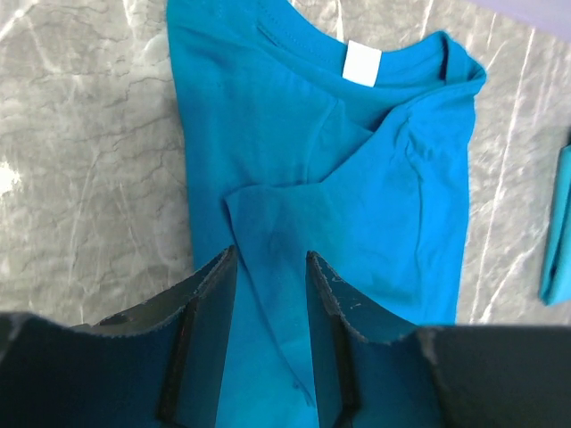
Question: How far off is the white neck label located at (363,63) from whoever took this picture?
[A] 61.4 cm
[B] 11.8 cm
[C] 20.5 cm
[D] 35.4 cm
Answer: C

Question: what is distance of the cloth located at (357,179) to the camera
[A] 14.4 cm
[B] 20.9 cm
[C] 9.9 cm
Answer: B

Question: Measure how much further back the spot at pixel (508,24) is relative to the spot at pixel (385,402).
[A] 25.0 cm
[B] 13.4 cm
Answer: A

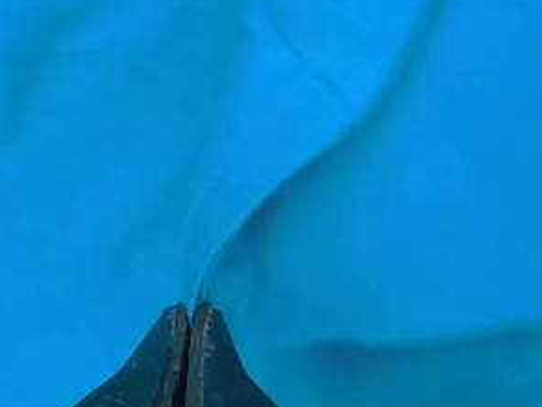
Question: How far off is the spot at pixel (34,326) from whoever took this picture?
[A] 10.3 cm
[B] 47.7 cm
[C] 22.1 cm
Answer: C

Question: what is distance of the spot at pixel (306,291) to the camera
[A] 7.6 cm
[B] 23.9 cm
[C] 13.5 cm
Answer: B

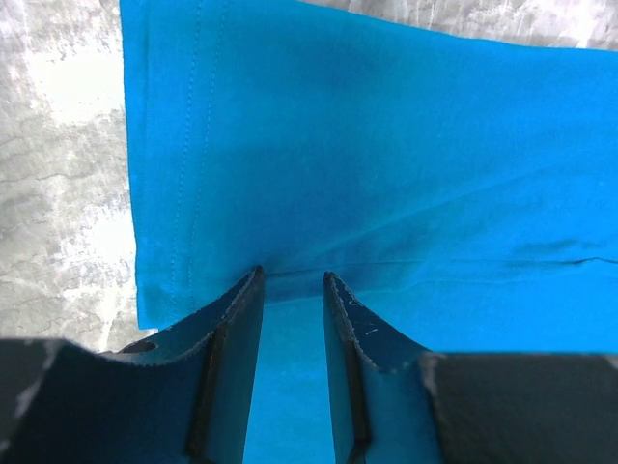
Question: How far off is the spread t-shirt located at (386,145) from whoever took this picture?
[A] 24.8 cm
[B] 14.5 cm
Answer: B

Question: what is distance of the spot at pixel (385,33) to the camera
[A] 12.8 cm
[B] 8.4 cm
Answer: A

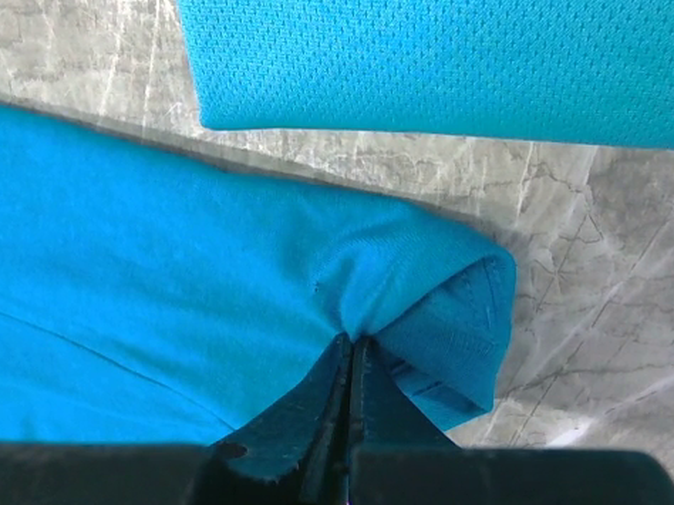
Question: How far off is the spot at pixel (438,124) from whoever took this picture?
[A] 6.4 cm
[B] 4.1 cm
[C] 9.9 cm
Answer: C

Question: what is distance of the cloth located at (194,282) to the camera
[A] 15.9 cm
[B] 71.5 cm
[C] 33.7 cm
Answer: A

